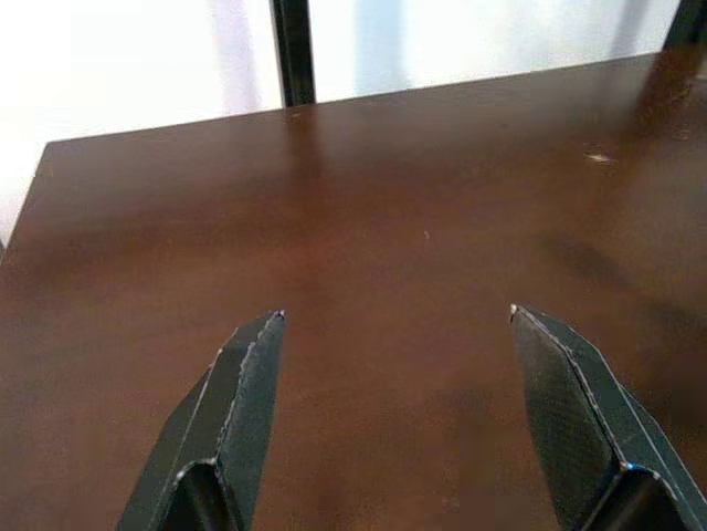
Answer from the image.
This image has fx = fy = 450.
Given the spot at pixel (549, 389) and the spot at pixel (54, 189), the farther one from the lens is the spot at pixel (54, 189).
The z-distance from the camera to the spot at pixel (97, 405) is 238 mm.
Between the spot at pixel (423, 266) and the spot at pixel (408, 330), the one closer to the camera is the spot at pixel (408, 330).
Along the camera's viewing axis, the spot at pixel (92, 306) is 297 mm out.
